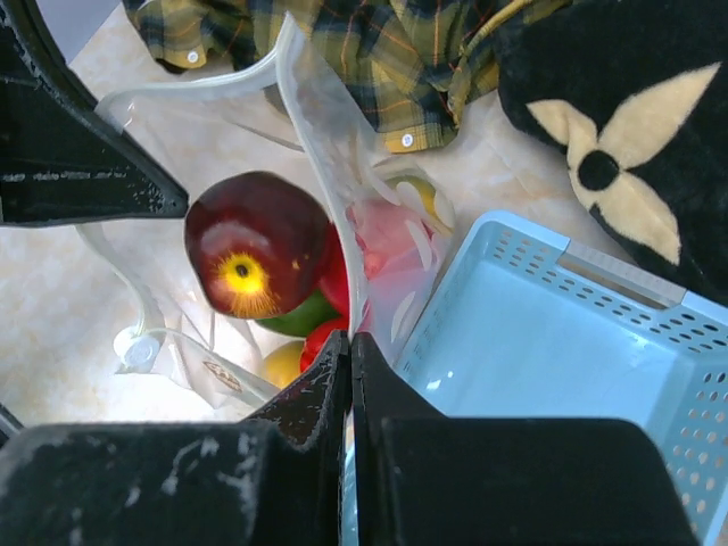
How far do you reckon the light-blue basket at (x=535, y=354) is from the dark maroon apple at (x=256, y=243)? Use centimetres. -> About 26.7 centimetres
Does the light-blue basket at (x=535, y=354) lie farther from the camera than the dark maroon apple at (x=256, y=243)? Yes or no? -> Yes
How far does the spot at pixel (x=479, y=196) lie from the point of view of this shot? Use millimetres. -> About 419 millimetres
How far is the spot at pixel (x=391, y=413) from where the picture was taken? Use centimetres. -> About 7.9 centimetres
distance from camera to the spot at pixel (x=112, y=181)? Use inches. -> About 8.1 inches
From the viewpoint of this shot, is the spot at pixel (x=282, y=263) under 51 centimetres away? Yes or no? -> Yes
